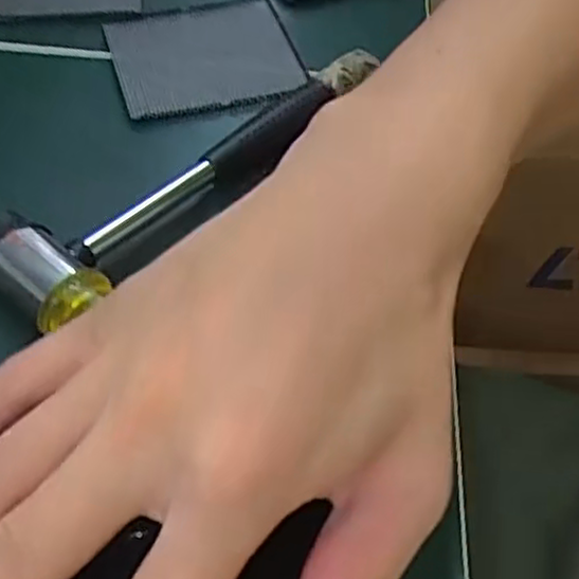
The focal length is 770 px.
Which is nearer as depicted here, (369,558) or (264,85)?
(369,558)

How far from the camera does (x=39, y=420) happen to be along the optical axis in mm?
194

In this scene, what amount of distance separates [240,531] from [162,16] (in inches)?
15.76

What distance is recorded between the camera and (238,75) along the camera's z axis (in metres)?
0.46

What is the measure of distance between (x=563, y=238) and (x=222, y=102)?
290mm

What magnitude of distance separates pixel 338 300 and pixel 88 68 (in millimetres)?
334

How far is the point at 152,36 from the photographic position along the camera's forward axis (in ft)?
1.57

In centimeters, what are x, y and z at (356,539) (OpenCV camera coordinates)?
(1.6, 6.1, 18.9)

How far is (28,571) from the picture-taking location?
7.02 inches

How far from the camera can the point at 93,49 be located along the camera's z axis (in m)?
0.47

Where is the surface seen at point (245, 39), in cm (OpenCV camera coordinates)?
(-2.8, -15.8, 48.3)

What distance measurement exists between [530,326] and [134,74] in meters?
0.40

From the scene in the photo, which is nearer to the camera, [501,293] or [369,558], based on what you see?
[369,558]

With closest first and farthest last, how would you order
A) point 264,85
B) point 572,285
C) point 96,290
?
point 96,290
point 264,85
point 572,285

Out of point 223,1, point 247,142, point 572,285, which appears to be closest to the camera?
point 247,142

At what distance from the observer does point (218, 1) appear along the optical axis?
0.49 metres

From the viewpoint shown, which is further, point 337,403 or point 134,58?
point 134,58

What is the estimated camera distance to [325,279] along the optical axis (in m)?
0.18

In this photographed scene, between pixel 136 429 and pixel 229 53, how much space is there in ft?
1.14

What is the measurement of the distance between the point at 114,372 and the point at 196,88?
29.0 centimetres

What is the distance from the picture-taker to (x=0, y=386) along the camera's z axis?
21.7cm

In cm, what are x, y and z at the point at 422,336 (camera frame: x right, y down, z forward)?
(3.3, 1.1, 18.7)

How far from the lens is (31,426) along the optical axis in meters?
0.19
